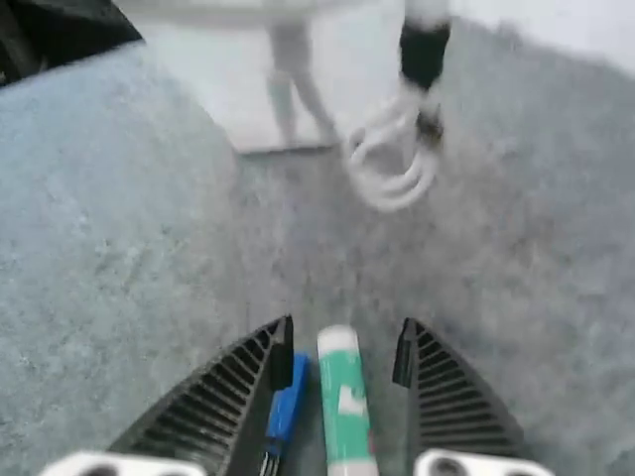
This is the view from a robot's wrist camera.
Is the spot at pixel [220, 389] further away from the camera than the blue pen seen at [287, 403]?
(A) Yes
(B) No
(B)

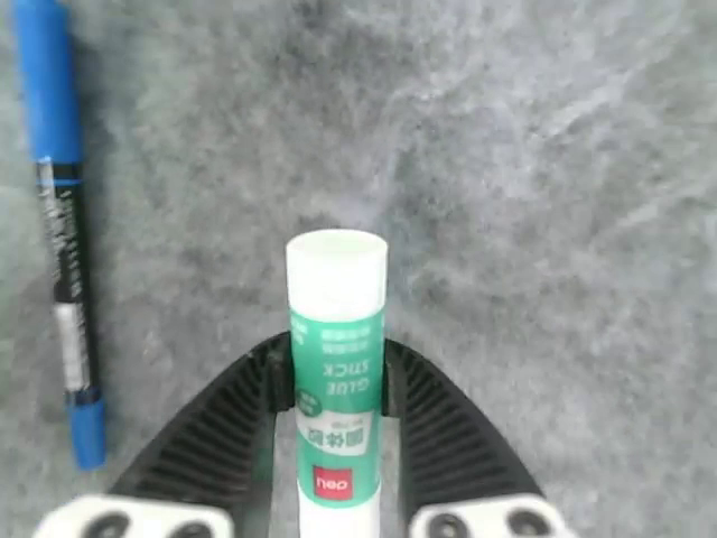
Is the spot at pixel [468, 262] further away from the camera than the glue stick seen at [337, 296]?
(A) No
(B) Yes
(B)

